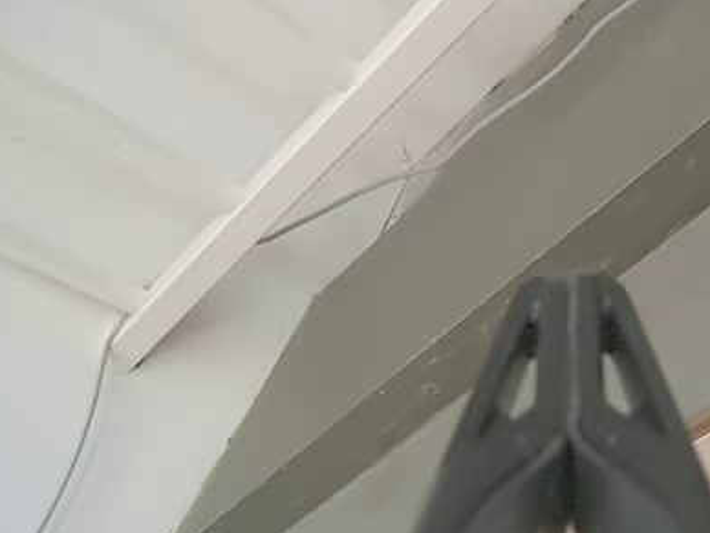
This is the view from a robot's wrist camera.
what's the real distance the point at (379,141) to the point at (379,228)
(Unit: centimeters)
It's about 11.5 cm.

what's the real distance the point at (606,198) to the point at (705,24)
(Unit: centimeters)
It's about 18.6 cm.

what's the real distance the point at (319,163) to the point at (306,11)
(Unit: centimeters)
It's about 25.8 cm.

Figure out whether the point at (606,198) or the point at (306,11) is nearer the camera.
The point at (606,198), by the look of it.

How much further from the lens than the point at (705,24) is the point at (379,228) (centimeters)?
The point at (379,228) sits 42.6 cm further back.

is the point at (379,141) behind the point at (319,163) depth-wise
Yes

If I'm looking through this camera, how far away is the point at (333,235) (centimeters)?
The camera is 117.5 cm from the point at (333,235).

